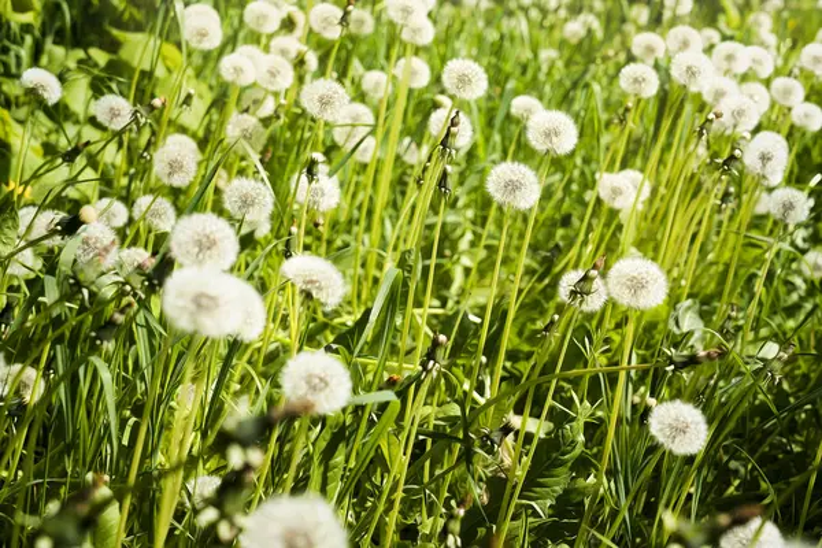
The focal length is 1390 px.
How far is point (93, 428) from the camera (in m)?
1.021
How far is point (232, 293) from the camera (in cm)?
77.1
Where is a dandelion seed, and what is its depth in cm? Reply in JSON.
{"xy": [204, 241], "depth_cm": 84.7}
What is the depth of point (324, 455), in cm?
101.5
